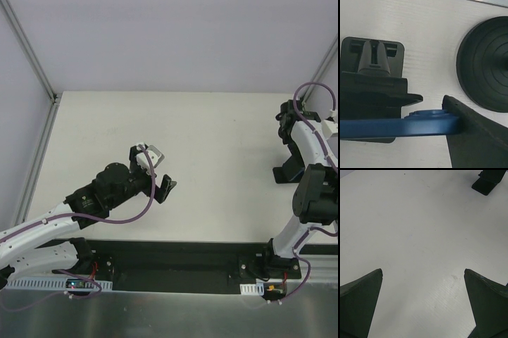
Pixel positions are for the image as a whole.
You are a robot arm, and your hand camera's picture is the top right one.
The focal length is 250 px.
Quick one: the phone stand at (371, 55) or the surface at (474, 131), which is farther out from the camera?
The phone stand at (371, 55)
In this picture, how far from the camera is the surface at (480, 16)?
Around 301 millimetres
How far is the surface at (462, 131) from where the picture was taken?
Around 117 millimetres
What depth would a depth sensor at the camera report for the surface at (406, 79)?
Around 179 millimetres
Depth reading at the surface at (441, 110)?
Around 130 millimetres
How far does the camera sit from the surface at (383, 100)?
Around 188 millimetres
